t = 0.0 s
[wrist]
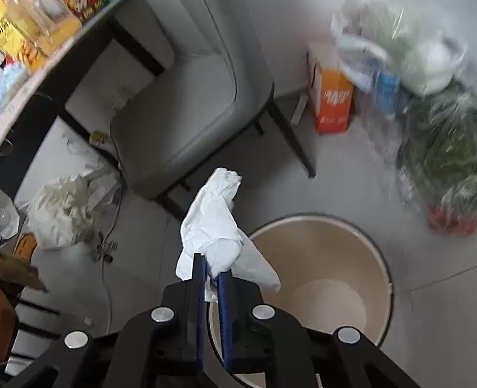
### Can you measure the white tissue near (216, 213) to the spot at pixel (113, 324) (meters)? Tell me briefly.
1.023 meters

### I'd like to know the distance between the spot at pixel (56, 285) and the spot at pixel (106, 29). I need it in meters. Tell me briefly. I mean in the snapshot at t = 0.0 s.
Best guess: 1.255 meters.

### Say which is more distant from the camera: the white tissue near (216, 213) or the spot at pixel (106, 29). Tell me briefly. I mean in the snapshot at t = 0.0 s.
The spot at pixel (106, 29) is more distant.

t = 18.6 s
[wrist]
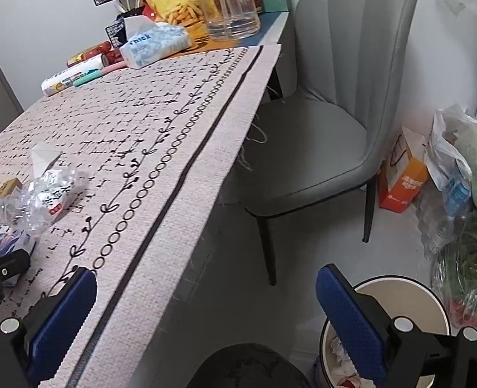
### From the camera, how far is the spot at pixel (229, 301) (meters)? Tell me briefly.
Roughly 0.909 meters from the viewpoint.

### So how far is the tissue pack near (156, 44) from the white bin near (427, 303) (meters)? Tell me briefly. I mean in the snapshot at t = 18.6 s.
I'd say 0.723 meters.

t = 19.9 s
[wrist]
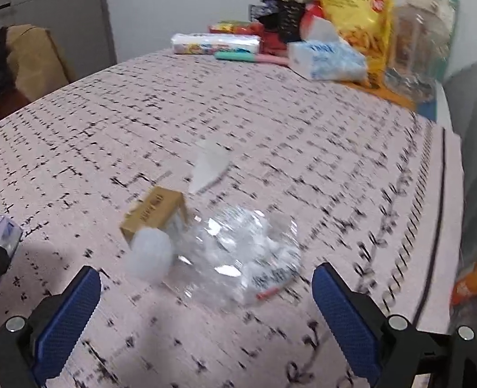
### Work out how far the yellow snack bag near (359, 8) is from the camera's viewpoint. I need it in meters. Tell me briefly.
I'd estimate 0.479 meters.

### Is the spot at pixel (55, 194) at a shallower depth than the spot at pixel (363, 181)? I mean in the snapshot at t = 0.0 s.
No.

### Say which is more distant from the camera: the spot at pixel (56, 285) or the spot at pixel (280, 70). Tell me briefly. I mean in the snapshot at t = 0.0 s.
My answer is the spot at pixel (56, 285).

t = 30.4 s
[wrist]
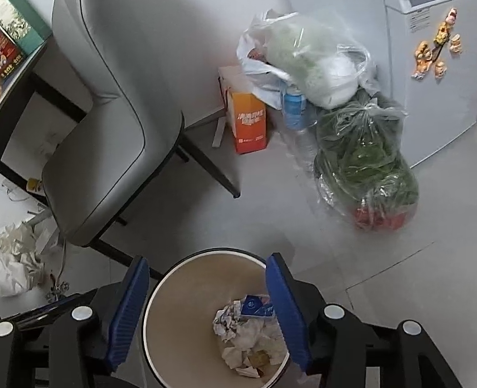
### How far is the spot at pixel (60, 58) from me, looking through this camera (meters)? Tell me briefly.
It's roughly 0.683 meters from the lens.

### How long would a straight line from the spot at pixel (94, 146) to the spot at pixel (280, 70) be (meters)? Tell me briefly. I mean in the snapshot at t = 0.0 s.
Around 0.816 meters.

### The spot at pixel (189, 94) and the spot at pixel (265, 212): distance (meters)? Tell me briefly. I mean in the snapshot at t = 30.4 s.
0.516 meters

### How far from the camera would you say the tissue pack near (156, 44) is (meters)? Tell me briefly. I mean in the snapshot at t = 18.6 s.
About 0.496 meters.

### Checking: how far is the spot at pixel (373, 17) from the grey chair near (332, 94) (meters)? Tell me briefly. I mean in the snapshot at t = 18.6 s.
~0.316 meters

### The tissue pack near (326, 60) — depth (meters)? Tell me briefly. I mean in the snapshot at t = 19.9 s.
It's roughly 0.428 meters from the lens.

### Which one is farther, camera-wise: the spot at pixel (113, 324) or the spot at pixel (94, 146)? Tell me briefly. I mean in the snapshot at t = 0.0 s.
That would be the spot at pixel (94, 146).

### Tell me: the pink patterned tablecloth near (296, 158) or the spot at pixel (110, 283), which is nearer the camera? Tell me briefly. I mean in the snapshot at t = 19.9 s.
I'd say the spot at pixel (110, 283).

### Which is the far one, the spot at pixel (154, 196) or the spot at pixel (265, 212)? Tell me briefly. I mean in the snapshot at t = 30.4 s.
I think the spot at pixel (154, 196).

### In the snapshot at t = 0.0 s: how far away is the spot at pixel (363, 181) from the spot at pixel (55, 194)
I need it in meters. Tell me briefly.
Estimated: 1.428 meters.

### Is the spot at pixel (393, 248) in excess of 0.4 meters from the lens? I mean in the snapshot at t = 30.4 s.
Yes.

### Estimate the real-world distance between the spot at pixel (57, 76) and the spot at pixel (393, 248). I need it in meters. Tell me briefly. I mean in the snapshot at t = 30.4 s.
I'd say 1.170 meters.

